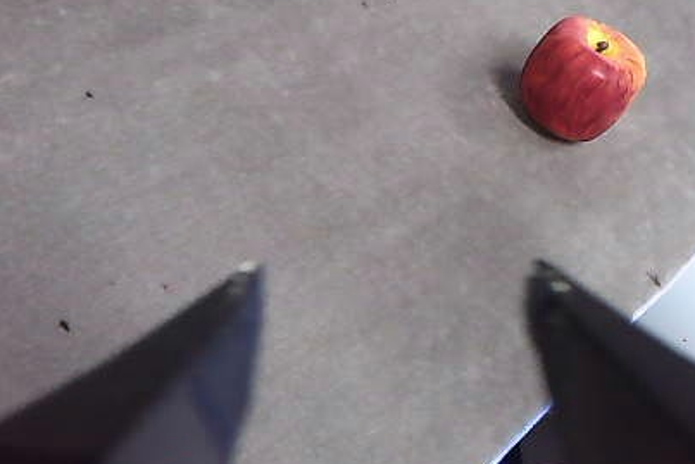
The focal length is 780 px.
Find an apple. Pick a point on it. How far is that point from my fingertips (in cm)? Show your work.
Where the fingertips would meet: pixel (396, 289), depth ≈ 13.3 cm
Apple: pixel (585, 69), depth ≈ 46.8 cm
Forward = object depth − fingertip depth = 46.8 − 13.3 = 33.5 cm
Right of the fingertips ≈ 11.2 cm
Down from the fingertips ≈ -6.3 cm
Distance = √(forward² + right² + down²) = √(33.5² + 11.2² + (-6.3)²) = 35.9 cm
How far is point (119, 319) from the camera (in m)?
0.33
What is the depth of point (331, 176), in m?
0.42
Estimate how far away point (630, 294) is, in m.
0.45
